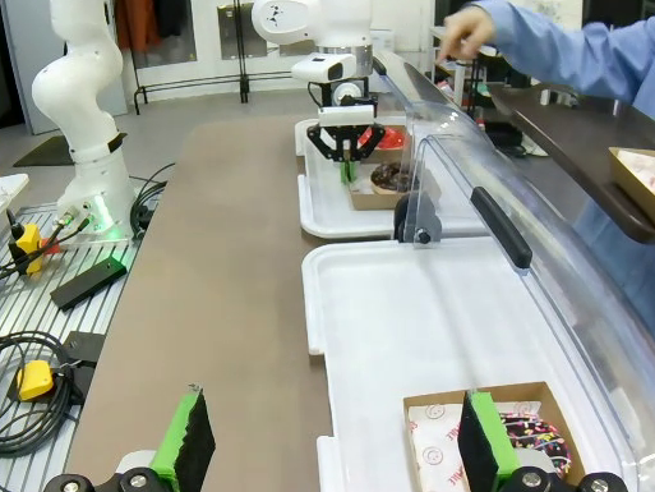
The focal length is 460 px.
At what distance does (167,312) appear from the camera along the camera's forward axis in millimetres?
537

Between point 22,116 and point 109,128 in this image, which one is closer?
point 109,128

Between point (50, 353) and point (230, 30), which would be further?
point (230, 30)

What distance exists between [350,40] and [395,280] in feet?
1.151

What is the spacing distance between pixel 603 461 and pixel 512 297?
238mm

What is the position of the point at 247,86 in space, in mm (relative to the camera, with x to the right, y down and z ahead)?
(-742, -1503, 4130)

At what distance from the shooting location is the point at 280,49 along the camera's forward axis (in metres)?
4.059

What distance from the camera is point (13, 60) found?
11.054ft

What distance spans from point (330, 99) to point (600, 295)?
0.484m

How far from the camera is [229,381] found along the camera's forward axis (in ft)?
1.485

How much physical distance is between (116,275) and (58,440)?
0.362m

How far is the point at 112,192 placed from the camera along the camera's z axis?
91.4 centimetres

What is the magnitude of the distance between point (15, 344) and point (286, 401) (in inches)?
20.33

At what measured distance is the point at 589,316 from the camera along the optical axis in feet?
0.826

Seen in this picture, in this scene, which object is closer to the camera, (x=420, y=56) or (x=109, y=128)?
(x=109, y=128)

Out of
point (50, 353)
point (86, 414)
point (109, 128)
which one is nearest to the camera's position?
point (86, 414)

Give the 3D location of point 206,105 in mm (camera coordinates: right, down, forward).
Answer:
(-1076, -1270, 3935)

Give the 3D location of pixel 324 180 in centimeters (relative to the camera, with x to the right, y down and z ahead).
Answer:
(-0.4, -11.3, 79.5)

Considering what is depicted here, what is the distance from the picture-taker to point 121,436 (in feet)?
1.282

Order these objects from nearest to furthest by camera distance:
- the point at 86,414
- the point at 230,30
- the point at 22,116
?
1. the point at 86,414
2. the point at 230,30
3. the point at 22,116

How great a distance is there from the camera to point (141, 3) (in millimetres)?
3421

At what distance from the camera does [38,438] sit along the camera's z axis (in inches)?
20.23

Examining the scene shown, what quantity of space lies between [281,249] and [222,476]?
0.338 metres
